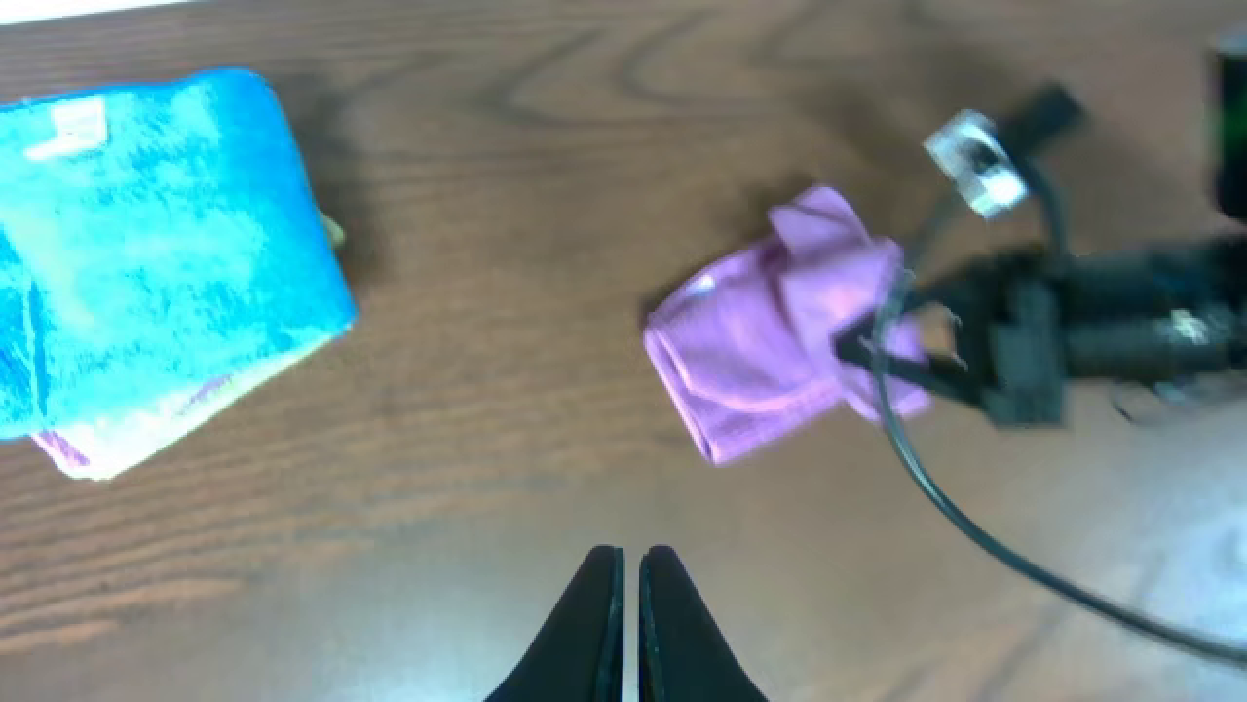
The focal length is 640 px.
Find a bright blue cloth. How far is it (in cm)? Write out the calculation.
Position in the image: (170, 275)
Edges: (110, 89), (181, 389)
Span in the image = sqrt((181 - 110)**2 + (389 - 89)**2) = 308 px
Actual span ~ 13.4 cm
Depth = focal length * actual span / span in the image = 640 * 13.4 / 308 = 27.8 cm
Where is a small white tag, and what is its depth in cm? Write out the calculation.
Position in the image: (80, 119)
Edges: (59, 105), (69, 154)
Span in the image = sqrt((69 - 59)**2 + (154 - 105)**2) = 50 px
Actual span ~ 2.2 cm
Depth = focal length * actual span / span in the image = 640 * 2.2 / 50 = 28.2 cm
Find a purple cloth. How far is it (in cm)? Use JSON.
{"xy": [743, 330], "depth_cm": 38.4}
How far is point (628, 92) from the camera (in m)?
0.431
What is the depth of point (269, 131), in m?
0.291
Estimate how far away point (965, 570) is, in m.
0.412
